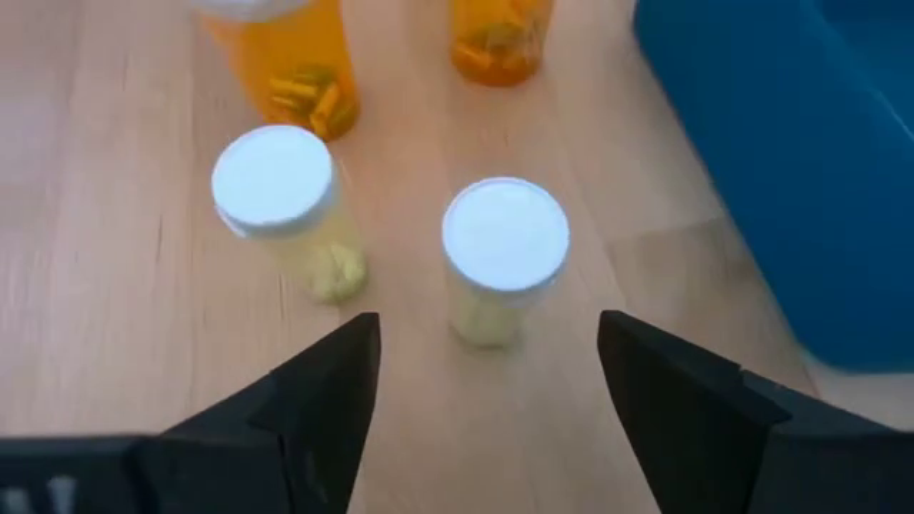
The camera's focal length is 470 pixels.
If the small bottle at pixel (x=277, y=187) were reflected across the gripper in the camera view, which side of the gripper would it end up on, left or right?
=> right
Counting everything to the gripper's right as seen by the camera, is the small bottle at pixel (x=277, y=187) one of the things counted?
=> no
